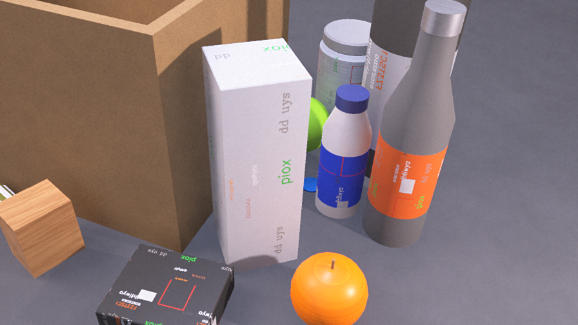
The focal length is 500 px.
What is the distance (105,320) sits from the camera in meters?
0.390

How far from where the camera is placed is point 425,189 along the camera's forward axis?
447 millimetres

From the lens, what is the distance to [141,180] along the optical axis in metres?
0.431

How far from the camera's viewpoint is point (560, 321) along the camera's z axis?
434 millimetres

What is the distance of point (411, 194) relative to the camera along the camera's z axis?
44.6cm

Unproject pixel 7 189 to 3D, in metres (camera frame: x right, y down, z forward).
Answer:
(-0.281, 0.027, 0.502)

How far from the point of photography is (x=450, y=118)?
1.343ft

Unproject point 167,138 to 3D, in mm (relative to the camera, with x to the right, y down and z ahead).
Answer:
(-94, -19, 390)

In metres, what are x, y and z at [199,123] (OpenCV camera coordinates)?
(-0.077, -0.034, 0.436)

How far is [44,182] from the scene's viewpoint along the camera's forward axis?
0.452 meters

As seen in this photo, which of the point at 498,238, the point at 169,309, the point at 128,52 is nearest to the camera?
the point at 128,52

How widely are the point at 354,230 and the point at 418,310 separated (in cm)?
10.3

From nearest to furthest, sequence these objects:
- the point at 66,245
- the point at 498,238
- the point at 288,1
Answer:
the point at 66,245
the point at 498,238
the point at 288,1

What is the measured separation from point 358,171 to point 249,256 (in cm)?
13.1

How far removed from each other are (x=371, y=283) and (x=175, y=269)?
0.175 metres

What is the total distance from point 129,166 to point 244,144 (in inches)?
4.63

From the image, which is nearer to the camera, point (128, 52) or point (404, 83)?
point (128, 52)

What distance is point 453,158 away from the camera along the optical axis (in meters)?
0.606

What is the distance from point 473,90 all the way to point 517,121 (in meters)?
0.085

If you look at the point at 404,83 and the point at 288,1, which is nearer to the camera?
the point at 404,83

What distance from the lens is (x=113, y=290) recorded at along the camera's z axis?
40.3 cm

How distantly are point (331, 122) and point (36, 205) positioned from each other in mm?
267

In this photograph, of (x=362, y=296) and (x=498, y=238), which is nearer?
(x=362, y=296)
